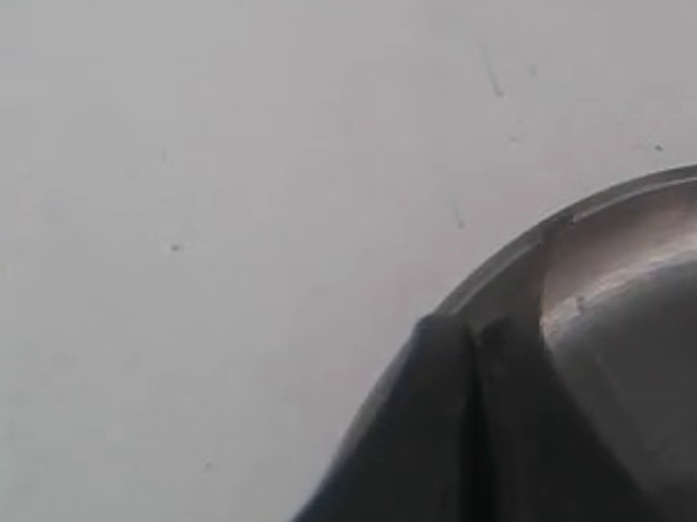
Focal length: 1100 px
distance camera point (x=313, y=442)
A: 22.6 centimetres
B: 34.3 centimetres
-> A
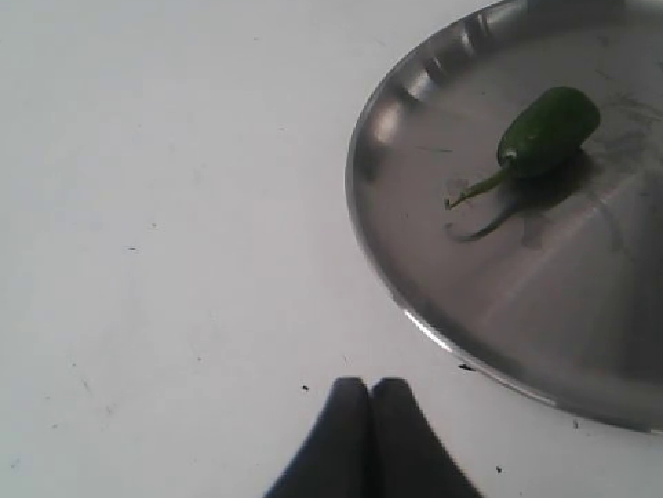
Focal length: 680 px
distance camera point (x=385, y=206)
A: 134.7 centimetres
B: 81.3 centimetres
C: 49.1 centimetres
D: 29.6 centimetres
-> D
